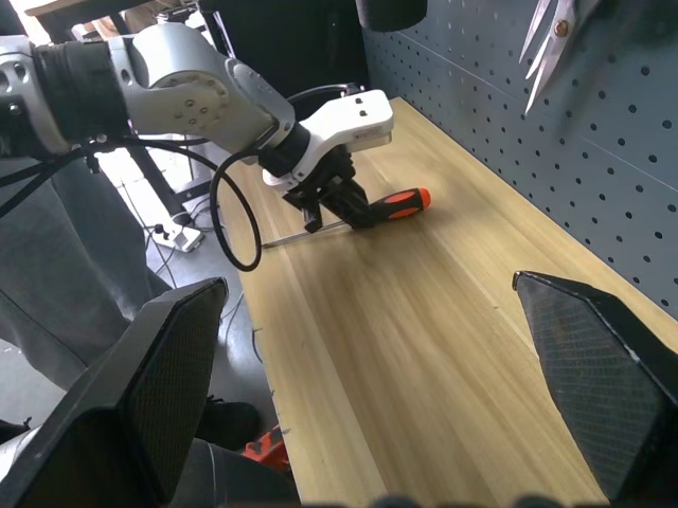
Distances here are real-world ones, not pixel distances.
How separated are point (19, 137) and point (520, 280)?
0.919 feet

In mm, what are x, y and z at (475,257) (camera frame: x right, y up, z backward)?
(127, -4, -370)

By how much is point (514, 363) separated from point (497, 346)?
0.056 feet

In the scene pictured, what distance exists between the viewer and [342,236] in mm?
422

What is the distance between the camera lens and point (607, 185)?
0.316m

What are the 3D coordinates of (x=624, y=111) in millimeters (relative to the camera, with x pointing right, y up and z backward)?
(194, 94, -272)

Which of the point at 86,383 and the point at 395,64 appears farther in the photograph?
the point at 395,64

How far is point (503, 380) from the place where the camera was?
0.292 meters

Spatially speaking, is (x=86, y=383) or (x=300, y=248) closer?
(x=86, y=383)

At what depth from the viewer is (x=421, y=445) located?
0.894 feet

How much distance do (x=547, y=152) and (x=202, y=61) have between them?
293mm

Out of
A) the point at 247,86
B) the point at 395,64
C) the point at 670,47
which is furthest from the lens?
the point at 395,64

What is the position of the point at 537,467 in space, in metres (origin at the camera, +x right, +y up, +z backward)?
(0.126, -0.131, -0.252)

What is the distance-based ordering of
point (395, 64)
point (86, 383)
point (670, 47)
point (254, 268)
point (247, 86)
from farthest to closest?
point (395, 64)
point (254, 268)
point (247, 86)
point (670, 47)
point (86, 383)

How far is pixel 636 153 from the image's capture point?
0.280 metres

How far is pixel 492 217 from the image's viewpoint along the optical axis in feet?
1.314

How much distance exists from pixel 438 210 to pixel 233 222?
22.5cm

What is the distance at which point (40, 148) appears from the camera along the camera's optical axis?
252mm

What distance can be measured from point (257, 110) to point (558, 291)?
10.47 inches

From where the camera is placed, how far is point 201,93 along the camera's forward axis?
270 mm

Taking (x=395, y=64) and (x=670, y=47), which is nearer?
(x=670, y=47)

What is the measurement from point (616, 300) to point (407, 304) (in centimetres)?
27.7

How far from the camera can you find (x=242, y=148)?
0.328 metres
